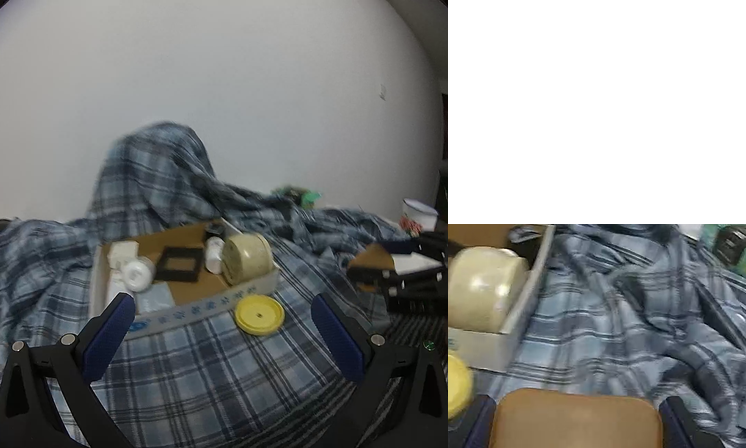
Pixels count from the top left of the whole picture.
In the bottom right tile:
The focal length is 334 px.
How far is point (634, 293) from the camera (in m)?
0.304
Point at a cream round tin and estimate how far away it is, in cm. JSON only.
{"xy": [484, 290], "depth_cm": 22.0}
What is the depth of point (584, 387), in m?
0.222
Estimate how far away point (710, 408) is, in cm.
19.2
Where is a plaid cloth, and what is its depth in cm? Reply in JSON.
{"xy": [630, 290], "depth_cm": 30.9}
